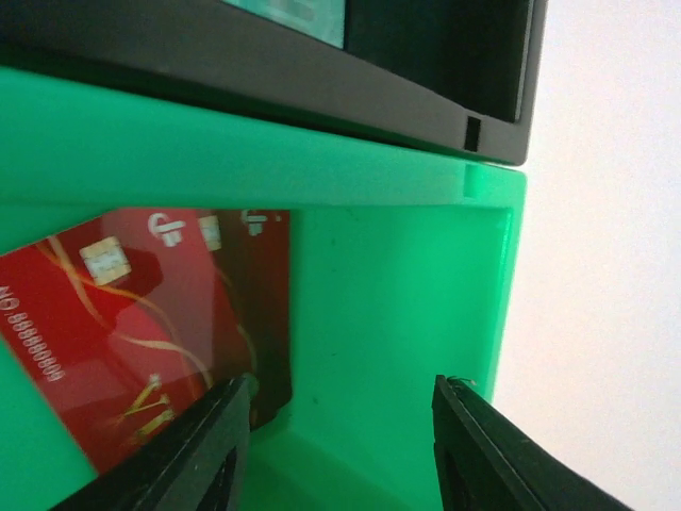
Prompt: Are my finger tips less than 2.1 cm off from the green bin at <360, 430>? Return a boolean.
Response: false

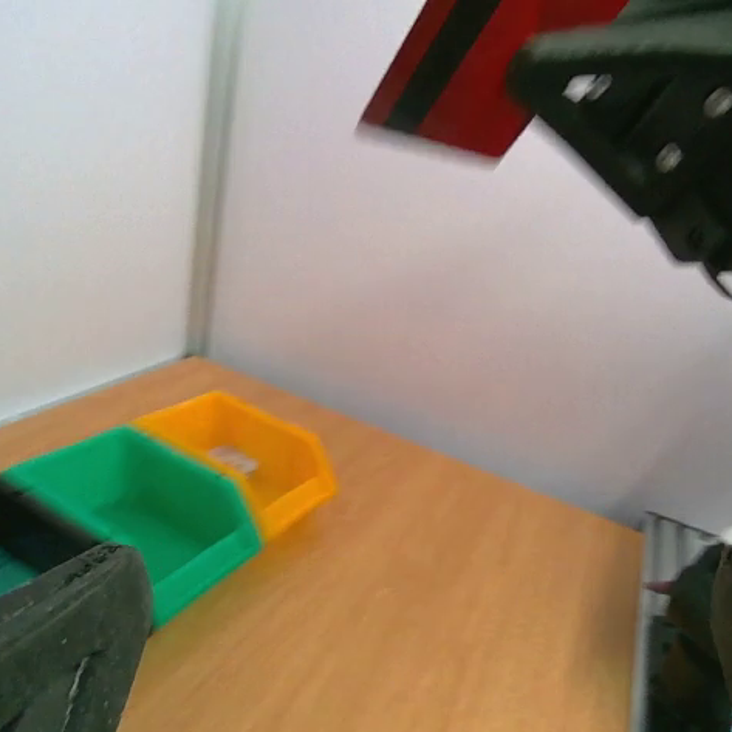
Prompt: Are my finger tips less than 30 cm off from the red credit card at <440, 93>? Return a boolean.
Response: true

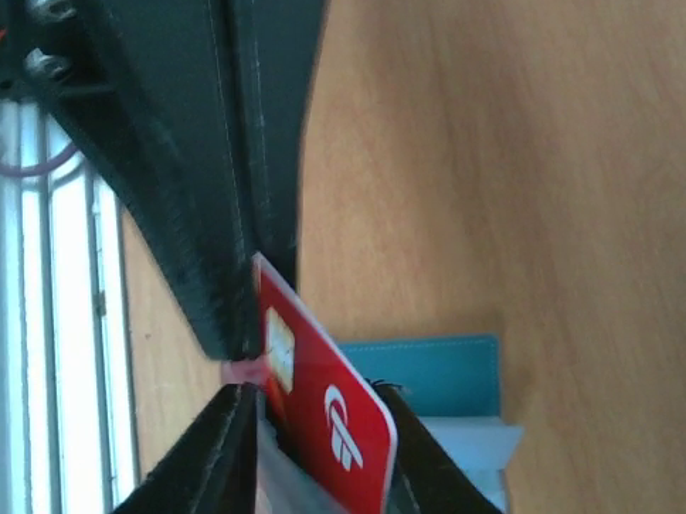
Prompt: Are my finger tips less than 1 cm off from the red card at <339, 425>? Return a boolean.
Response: false

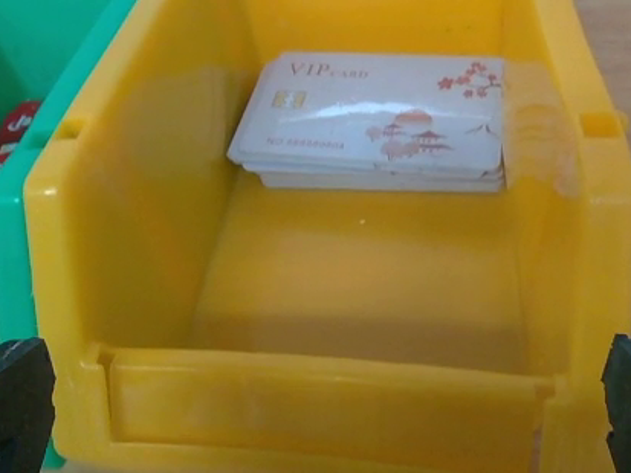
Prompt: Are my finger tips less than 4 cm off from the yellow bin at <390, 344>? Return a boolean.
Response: false

